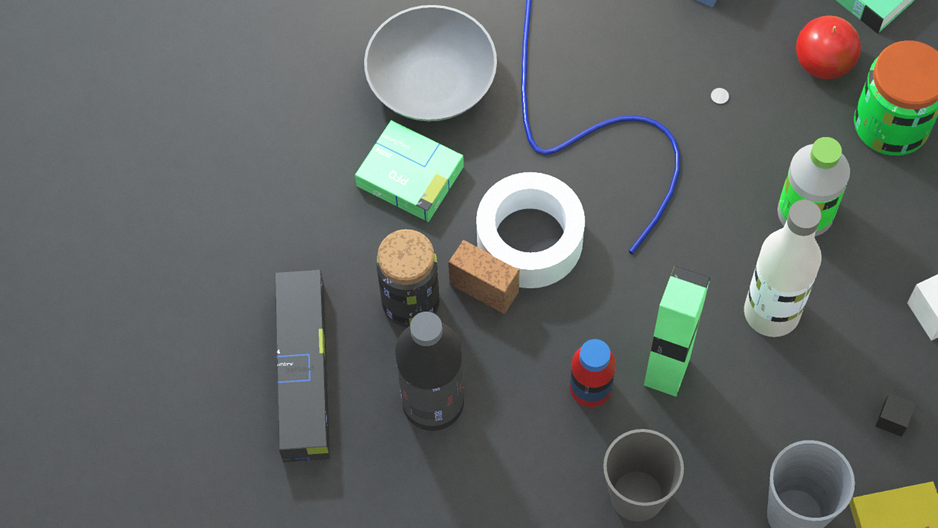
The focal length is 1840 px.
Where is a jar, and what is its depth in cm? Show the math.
Location: (899, 99)
Endpoints: (882, 152), (921, 42)
Apparent size = sqrt((921 - 882)**2 + (152 - 42)**2) = 117 px
Real size ~ 13.0 cm
Distance = focal length * real size / apparent size = 1840 * 13.0 / 117 = 204.4 cm
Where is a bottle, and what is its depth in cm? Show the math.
Location: (816, 180)
Endpoints: (787, 174), (843, 193)
Apparent size = sqrt((843 - 787)**2 + (193 - 174)**2) = 59 px
Real size ~ 6.1 cm
Distance = focal length * real size / apparent size = 1840 * 6.1 / 59 = 190.2 cm
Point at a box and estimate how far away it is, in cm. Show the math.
Location: (301, 366)
Endpoints: (298, 271), (304, 460)
Apparent size = sqrt((304 - 298)**2 + (460 - 271)**2) = 189 px
Real size ~ 20.2 cm
Distance = focal length * real size / apparent size = 1840 * 20.2 / 189 = 196.7 cm
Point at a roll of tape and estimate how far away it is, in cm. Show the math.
Location: (541, 199)
Endpoints: (492, 187), (574, 266)
Apparent size = sqrt((574 - 492)**2 + (266 - 187)**2) = 114 px
Real size ~ 12.1 cm
Distance = focal length * real size / apparent size = 1840 * 12.1 / 114 = 195.3 cm
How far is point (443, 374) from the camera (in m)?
1.78
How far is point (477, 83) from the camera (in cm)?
206.2
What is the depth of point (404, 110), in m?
2.05
